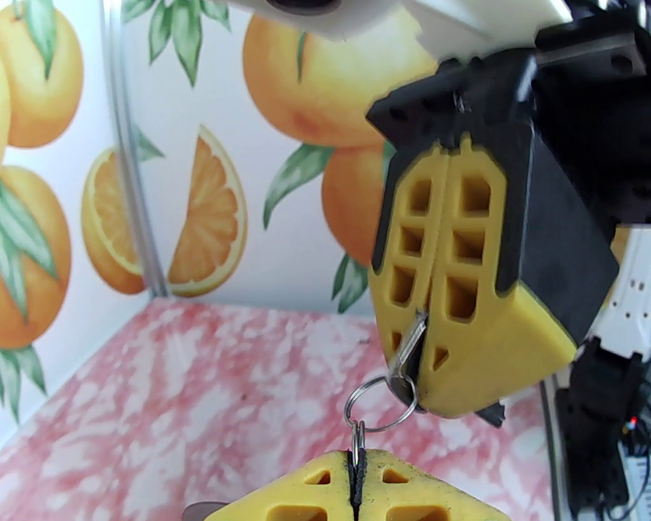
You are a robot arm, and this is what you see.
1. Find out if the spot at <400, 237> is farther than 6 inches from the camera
Nope
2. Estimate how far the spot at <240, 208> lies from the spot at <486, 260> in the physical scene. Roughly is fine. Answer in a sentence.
The spot at <486, 260> and the spot at <240, 208> are 28 inches apart.
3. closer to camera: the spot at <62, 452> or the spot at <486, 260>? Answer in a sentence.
The nearer to the camera, of the spot at <62, 452> and the spot at <486, 260>, is the spot at <486, 260>.
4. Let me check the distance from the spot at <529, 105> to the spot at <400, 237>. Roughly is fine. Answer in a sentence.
A string stretched from the spot at <529, 105> to the spot at <400, 237> would measure 2 inches.
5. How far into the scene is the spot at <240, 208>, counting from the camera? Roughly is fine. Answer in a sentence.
The spot at <240, 208> has a depth from the camera of 31 inches.
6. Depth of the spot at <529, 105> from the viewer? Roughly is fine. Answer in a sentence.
Along the camera's viewing axis, the spot at <529, 105> is 4 inches out.
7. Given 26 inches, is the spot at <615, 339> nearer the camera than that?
Yep
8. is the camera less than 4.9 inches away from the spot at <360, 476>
Yep
